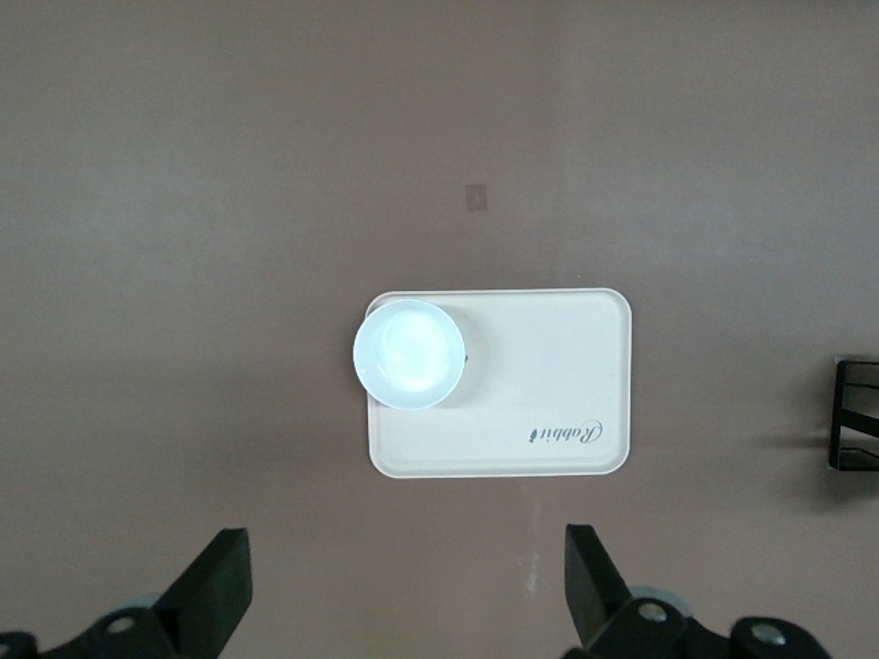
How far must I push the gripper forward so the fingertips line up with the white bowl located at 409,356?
Approx. 17.3 inches

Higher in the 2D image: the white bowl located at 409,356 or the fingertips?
The white bowl located at 409,356

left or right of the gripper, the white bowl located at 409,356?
Left

